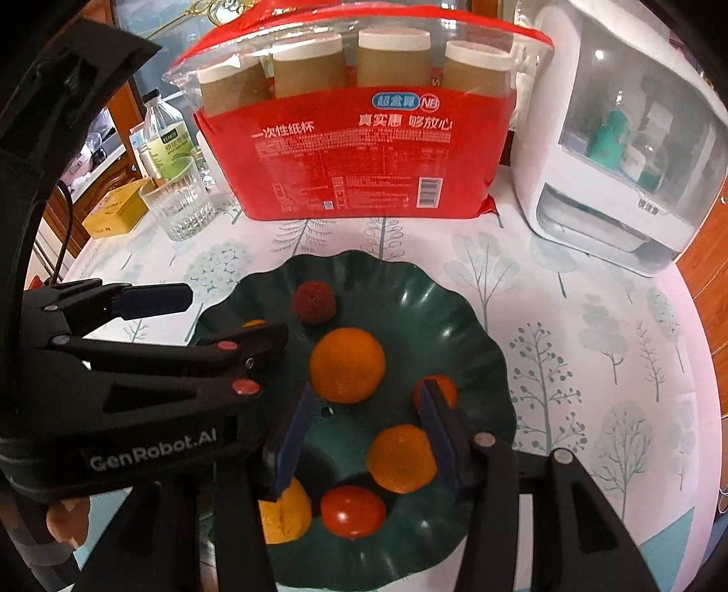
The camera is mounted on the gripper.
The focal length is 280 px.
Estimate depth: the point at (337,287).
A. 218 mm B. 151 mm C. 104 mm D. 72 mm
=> A. 218 mm
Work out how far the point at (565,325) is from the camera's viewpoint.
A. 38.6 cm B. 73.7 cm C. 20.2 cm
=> C. 20.2 cm
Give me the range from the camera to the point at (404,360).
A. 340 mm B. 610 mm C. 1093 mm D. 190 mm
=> D. 190 mm
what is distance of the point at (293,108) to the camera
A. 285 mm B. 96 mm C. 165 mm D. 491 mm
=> C. 165 mm
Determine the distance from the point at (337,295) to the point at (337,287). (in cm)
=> 0.7 cm
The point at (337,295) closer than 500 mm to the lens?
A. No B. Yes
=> B. Yes
